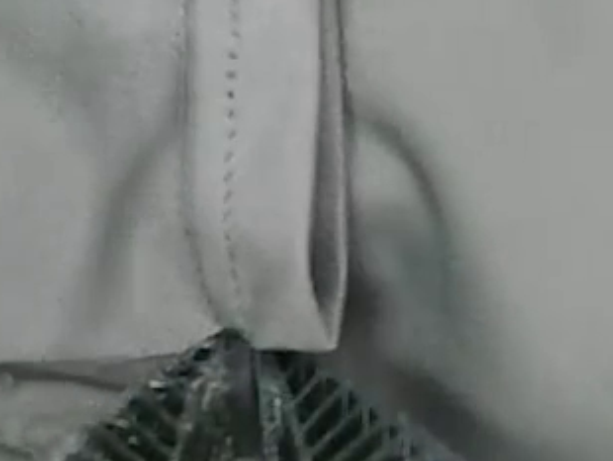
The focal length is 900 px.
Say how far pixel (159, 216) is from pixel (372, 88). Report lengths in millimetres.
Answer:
41 mm
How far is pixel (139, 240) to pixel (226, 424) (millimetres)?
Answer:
34 mm
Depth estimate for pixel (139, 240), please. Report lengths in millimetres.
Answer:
148 mm
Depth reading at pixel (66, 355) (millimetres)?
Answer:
148 mm
